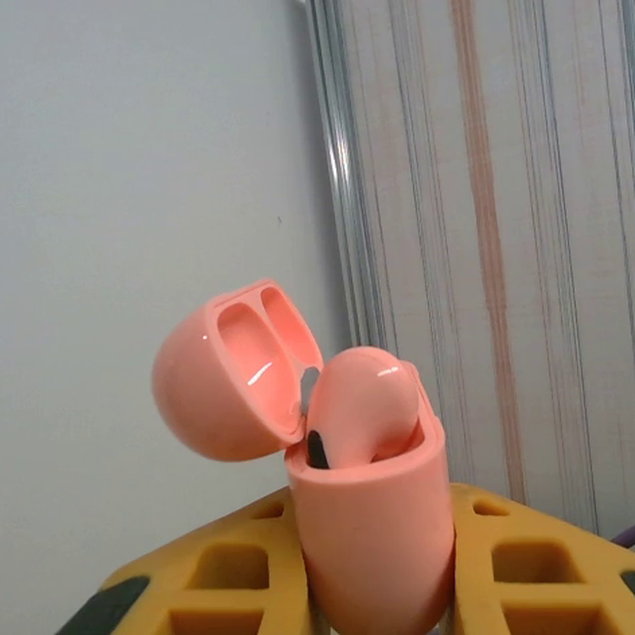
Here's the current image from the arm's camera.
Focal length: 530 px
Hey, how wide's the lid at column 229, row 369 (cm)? 2.2 centimeters
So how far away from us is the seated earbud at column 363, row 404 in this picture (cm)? 6.7 centimeters
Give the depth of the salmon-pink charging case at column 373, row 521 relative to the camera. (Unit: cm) 6.0 centimeters
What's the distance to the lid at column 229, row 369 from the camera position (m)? 0.066 meters
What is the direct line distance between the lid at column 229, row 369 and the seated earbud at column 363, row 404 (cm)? 1.8 centimeters
